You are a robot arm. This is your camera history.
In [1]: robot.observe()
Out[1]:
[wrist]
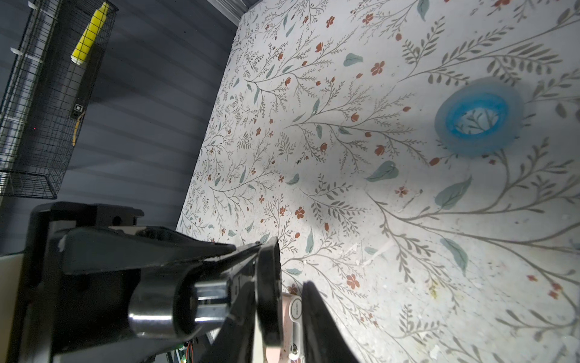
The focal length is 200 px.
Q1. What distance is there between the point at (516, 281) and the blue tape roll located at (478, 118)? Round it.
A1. 5 inches.

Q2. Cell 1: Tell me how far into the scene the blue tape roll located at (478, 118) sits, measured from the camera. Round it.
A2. 7 inches.

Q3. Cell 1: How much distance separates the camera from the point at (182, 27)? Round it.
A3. 23 inches.

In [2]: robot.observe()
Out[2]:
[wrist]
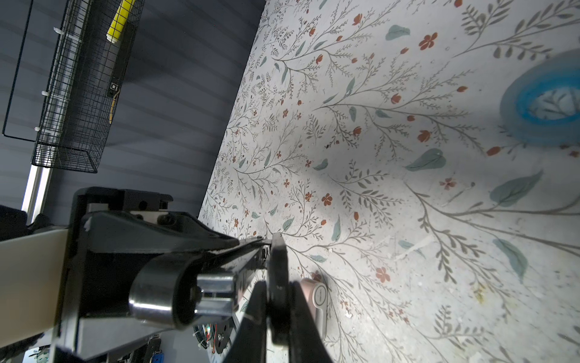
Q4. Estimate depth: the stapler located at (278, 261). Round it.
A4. 3 inches.

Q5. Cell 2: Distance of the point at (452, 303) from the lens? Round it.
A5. 6 inches.

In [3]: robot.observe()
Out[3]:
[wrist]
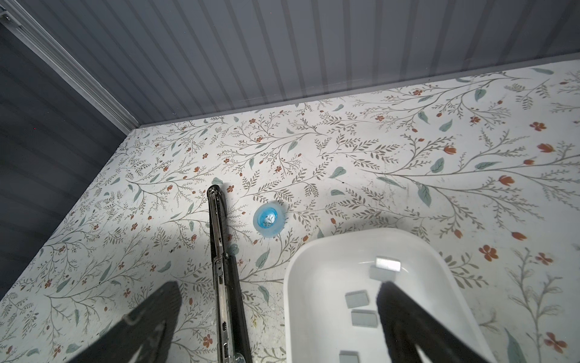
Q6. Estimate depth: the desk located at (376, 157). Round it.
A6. 14 inches.

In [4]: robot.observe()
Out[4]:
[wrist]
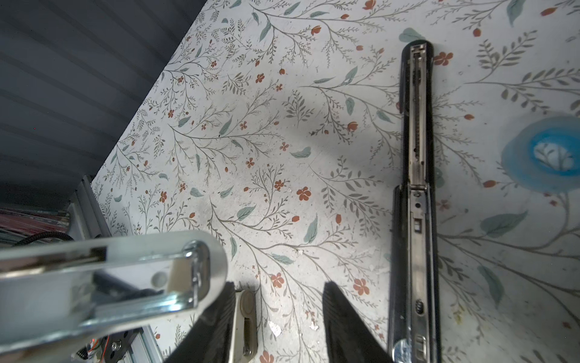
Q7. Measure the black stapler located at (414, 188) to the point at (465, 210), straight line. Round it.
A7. 2 inches.

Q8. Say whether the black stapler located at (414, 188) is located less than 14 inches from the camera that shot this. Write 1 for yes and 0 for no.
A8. 1

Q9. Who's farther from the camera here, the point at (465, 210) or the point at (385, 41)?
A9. The point at (385, 41).

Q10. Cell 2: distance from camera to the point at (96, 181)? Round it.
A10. 21 inches.

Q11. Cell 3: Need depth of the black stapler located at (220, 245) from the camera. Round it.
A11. 13 inches.

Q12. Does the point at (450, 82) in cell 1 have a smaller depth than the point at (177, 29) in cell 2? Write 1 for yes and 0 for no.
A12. 1

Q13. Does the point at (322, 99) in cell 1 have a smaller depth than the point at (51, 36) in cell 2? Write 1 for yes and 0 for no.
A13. 1

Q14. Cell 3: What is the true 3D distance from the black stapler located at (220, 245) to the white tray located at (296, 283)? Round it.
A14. 6 inches.

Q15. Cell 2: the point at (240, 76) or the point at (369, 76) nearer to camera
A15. The point at (369, 76).

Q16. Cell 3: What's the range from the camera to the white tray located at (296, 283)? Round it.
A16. 9 inches.

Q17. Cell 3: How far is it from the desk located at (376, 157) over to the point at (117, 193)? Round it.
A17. 25 inches.

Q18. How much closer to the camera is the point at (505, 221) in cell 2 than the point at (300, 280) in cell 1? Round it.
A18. 5 inches.

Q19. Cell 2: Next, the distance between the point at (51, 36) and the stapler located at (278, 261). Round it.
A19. 26 inches.

